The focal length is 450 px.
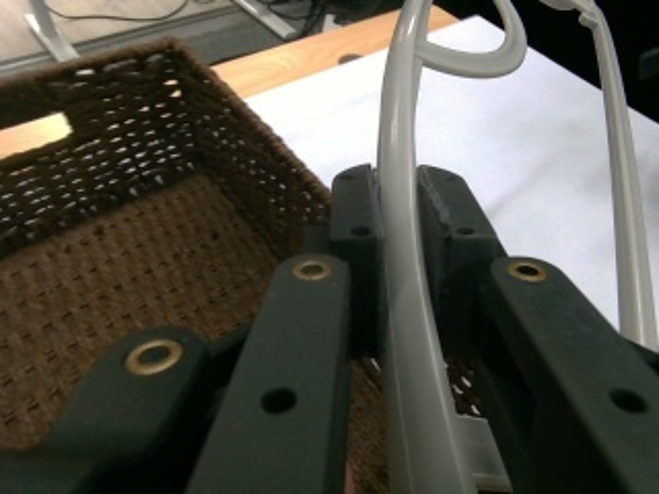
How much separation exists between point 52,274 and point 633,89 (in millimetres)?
731

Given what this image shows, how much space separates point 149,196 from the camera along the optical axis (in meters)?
0.39

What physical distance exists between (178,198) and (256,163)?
0.363ft

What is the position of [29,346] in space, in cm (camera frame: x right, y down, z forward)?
(-19.4, 6.5, 30.8)

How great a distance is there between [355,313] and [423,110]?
1.572 feet

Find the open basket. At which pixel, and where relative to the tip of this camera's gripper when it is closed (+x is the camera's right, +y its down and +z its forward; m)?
(87,256), offset (-0.196, 0.012, 0.247)

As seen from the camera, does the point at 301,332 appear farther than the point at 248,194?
No

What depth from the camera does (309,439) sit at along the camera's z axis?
0.05m

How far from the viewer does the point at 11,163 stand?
1.059 ft

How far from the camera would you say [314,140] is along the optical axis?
0.47 metres

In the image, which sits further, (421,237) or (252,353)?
(421,237)

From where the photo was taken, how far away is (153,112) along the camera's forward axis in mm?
365

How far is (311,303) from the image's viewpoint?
7.2 cm

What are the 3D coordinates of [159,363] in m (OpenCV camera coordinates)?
(-0.024, 0.016, 0.065)

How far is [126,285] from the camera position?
342mm

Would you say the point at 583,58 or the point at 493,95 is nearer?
the point at 493,95

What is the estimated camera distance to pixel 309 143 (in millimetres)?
463

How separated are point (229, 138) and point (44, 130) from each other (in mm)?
215
